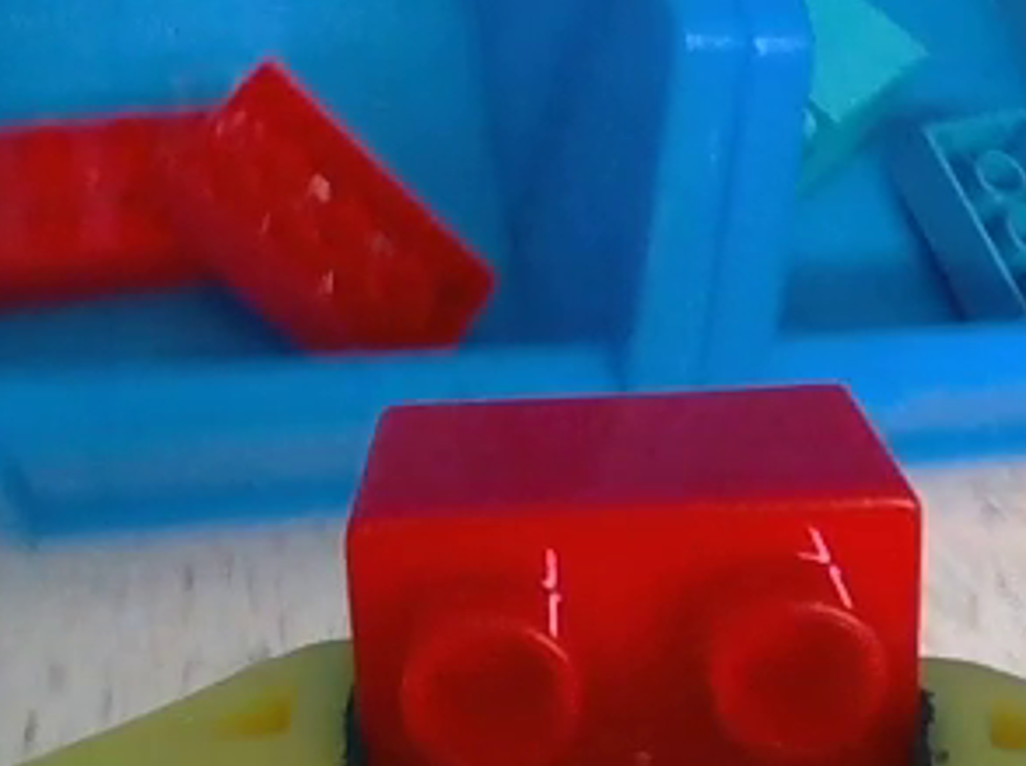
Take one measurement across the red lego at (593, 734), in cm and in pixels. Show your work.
True size ≈ 3.3 cm
Endpoints: (367, 745), (916, 720)
Size in pixels = sqrt((916 - 367)^2 + (745 - 720)^2) = 550 px
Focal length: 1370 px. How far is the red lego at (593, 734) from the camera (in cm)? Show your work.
Depth = focal length * true size / size in pixels = 1370 * 3.3 / 550 = 8.2 cm
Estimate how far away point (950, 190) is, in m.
0.32
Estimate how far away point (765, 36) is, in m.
0.21
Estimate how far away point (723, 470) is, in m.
0.08
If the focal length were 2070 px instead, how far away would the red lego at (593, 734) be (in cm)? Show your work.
Depth = focal length * true size / size in pixels = 2070 * 3.3 / 550 = 12.4 cm
